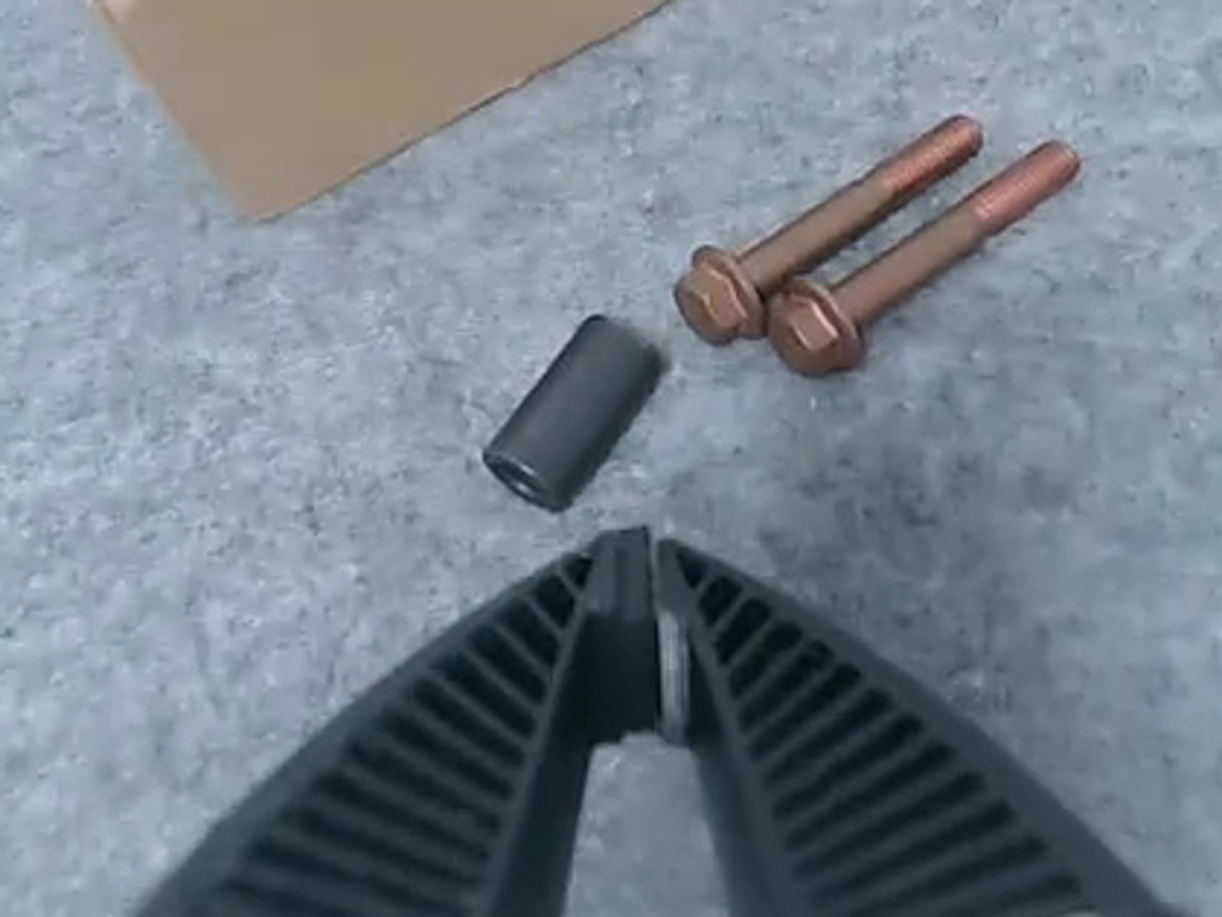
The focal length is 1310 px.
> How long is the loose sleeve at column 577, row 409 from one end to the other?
1.5 inches.
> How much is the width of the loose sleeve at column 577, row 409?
0.7 inches.
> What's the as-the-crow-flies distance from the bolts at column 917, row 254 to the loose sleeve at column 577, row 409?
2.9 inches.
